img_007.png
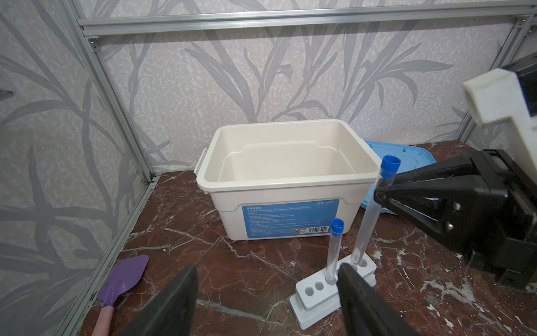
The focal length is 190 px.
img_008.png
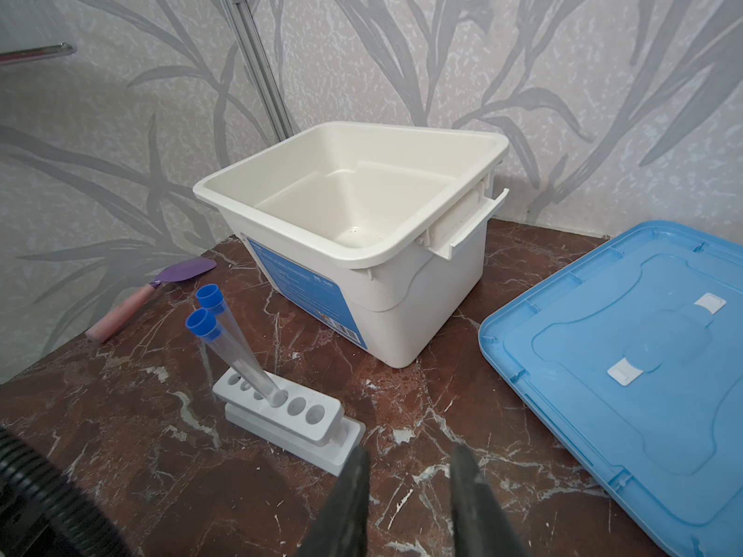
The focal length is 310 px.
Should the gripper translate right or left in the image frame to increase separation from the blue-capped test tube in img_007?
Left.
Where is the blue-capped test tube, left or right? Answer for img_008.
Left.
